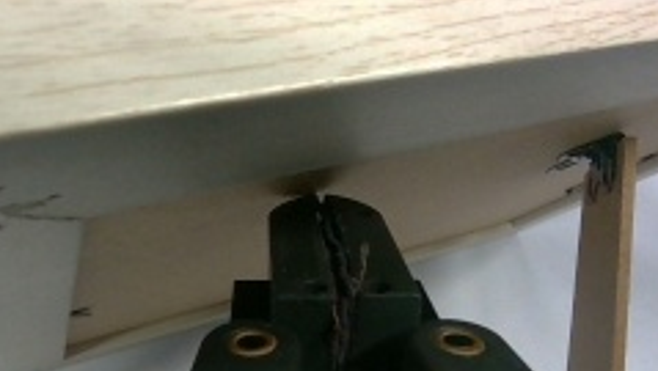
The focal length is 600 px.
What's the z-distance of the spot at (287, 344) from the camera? Somewhere near 71 millimeters.
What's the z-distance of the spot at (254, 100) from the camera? Somewhere near 70 millimeters.
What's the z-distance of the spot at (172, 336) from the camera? Somewhere near 226 millimeters.
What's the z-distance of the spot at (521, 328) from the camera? Somewhere near 275 millimeters.
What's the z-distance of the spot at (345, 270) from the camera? Somewhere near 85 millimeters.
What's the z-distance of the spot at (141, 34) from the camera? Somewhere near 67 millimeters.
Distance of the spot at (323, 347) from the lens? Maybe 80 millimeters.
